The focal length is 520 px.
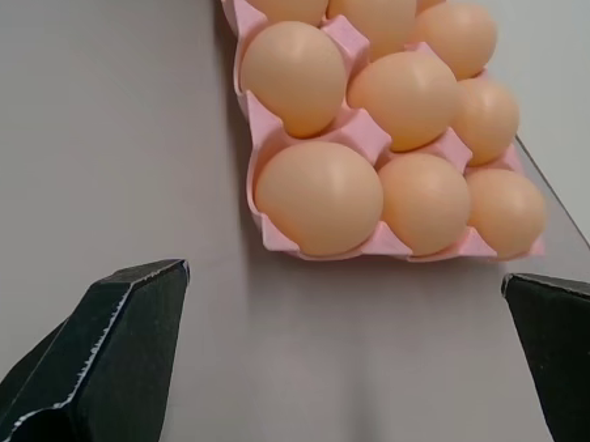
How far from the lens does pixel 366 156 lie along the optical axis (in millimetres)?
193

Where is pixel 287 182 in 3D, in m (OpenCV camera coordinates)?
(-0.002, -0.012, 0.171)

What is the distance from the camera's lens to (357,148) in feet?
0.64

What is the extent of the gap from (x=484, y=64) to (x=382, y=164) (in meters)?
0.10

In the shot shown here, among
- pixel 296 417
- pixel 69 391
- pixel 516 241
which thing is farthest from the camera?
pixel 516 241

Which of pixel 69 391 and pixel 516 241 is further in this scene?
pixel 516 241

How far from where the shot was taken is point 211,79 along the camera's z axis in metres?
0.23

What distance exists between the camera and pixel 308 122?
0.627ft

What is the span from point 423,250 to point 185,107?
0.11 metres

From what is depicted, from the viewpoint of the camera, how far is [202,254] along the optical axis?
179 millimetres

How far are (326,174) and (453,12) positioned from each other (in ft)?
0.45

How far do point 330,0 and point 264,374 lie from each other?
165mm

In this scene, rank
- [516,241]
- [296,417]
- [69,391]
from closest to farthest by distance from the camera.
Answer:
1. [69,391]
2. [296,417]
3. [516,241]

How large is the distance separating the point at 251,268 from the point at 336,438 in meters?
0.07

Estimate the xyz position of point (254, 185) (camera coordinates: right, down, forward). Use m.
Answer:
(-0.014, -0.012, 0.180)

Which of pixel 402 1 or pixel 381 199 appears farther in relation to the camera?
pixel 402 1

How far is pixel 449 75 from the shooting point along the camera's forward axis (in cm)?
21.2

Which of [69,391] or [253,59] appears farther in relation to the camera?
[253,59]

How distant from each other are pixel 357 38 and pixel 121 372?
0.18m

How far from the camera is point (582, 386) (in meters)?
0.07

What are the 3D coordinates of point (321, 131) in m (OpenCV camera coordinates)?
(0.010, -0.034, 0.200)

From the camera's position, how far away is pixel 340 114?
20.4 centimetres

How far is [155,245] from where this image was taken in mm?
173
